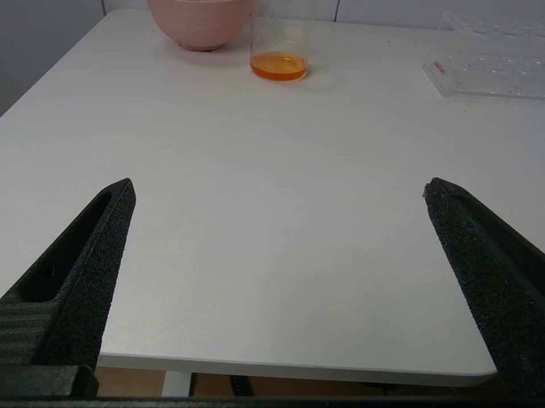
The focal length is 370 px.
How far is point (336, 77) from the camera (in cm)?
47.1
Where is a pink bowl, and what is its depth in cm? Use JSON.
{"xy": [202, 23], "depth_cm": 45.9}
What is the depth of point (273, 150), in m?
0.355
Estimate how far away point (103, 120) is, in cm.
38.0
